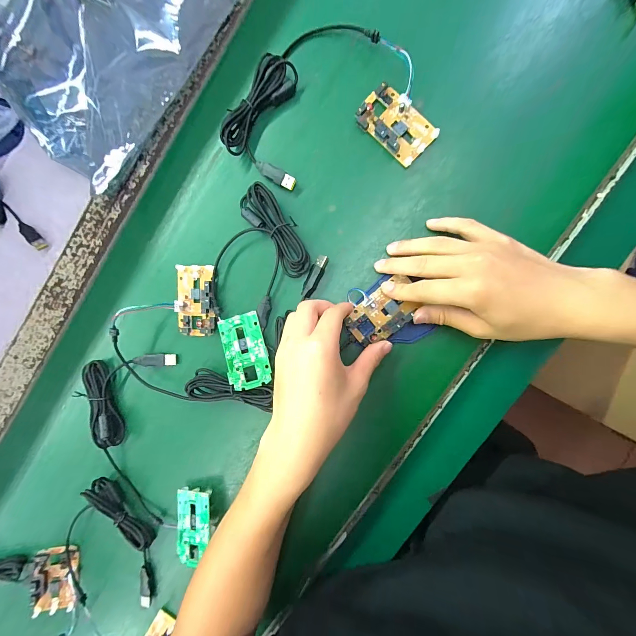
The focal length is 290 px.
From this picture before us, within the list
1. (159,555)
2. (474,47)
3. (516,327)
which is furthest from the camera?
(159,555)

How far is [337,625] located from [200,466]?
0.22 m

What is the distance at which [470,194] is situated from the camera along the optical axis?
1.020ft

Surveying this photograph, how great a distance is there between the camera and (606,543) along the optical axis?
0.20 metres

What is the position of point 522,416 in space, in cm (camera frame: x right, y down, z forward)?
(43.3, 20.8, 62.2)

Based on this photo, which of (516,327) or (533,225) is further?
(533,225)

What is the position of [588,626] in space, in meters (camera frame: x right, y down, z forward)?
(0.154, 0.175, 0.167)

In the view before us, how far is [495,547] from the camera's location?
25.4 cm

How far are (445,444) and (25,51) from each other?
0.59 meters

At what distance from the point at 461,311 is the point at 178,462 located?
37.5 cm

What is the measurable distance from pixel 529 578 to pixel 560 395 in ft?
1.13

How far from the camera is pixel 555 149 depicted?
0.988 ft

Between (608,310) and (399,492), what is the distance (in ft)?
0.83

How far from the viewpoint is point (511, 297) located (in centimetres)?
22.5

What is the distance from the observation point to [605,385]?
0.42 meters

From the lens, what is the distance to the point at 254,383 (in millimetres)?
307

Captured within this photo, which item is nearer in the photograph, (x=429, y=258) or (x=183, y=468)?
(x=429, y=258)

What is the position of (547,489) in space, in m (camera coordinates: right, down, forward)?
(0.207, 0.154, 0.263)

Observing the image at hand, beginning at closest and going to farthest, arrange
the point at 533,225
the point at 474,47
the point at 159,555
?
the point at 533,225, the point at 474,47, the point at 159,555

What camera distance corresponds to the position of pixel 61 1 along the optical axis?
30.3cm

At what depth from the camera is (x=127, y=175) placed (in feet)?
1.11

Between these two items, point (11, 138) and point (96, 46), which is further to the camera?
point (11, 138)
